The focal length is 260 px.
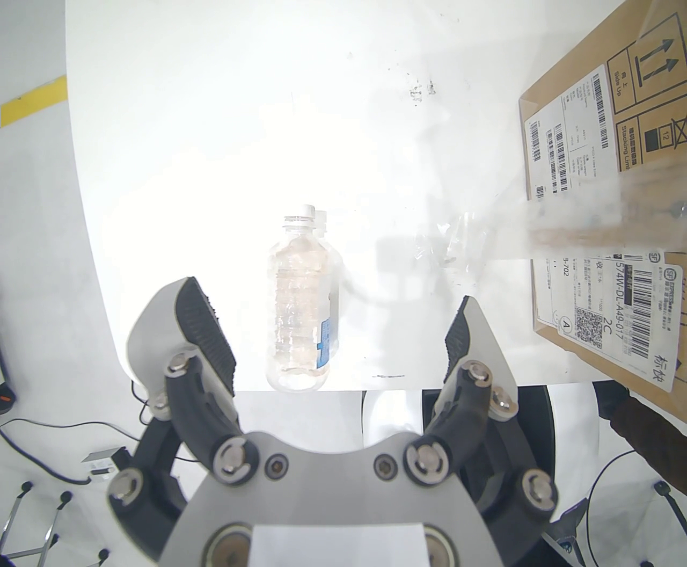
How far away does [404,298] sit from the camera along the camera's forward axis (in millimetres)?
284

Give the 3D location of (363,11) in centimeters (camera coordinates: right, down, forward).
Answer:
(3.0, -27.2, 23.5)

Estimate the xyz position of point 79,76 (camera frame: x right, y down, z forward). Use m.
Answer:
(-0.310, -0.256, 0.274)

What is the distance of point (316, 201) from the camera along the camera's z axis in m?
0.28

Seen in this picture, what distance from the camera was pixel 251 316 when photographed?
0.30 m

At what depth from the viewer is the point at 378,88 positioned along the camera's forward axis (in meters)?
0.25

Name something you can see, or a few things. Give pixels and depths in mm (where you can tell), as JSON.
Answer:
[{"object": "white table", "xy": [241, 108], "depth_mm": 264}, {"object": "clear plastic bottle", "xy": [297, 280]}]

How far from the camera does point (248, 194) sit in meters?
0.28

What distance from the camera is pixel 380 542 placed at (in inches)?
1.75

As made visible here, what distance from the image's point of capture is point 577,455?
1.825 ft

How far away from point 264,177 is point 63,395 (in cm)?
158.3

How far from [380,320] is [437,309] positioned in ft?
0.21

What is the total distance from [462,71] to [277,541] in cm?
34.8

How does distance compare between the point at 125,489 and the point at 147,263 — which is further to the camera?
the point at 147,263

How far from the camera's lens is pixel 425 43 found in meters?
0.23

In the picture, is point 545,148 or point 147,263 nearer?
point 545,148

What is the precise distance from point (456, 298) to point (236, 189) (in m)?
0.27

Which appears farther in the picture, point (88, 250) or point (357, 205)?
point (88, 250)
